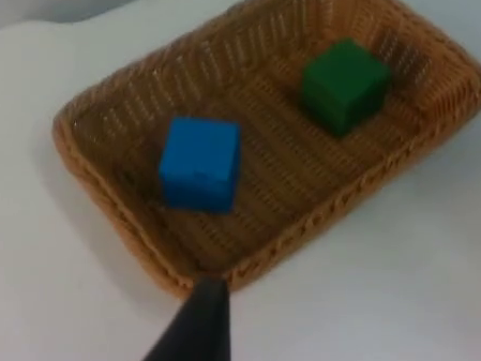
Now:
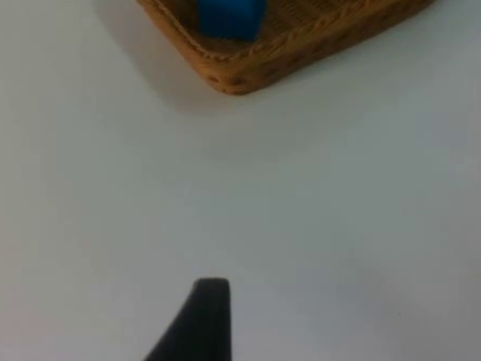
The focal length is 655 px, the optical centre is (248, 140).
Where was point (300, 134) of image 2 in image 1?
[295, 344]
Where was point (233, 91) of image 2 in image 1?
hidden
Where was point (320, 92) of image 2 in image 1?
[313, 278]
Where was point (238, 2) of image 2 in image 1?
[211, 184]
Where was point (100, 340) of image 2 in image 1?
out of view
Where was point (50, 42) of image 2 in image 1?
out of view
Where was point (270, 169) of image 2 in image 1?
out of view
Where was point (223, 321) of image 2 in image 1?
on the gripper
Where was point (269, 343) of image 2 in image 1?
out of view
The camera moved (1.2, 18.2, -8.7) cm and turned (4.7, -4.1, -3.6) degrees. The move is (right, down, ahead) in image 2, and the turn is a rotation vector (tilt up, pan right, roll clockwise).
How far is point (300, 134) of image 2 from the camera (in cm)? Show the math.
Same point in image 1: (295, 344)
Lens distortion: small
Corrected for the turn = (295, 344) rotated by (-4.7, 4.1, 3.6) degrees = (329, 411)
Disparity in y = 411 - 134 = 277 px
Pixels from centre = 411 - 140 = 271 px
Depth = (focal length * move down - pixels from centre * move ahead) / disparity = (655 * 18.2 - 271 * (-8.7)) / 277 = (11921 - (-2357.7)) / 277 = 14278.7 / 277 = 51.5 cm
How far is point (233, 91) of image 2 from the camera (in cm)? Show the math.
Same point in image 1: hidden, so can't triangulate
Estimated depth ≈ 54.0 cm
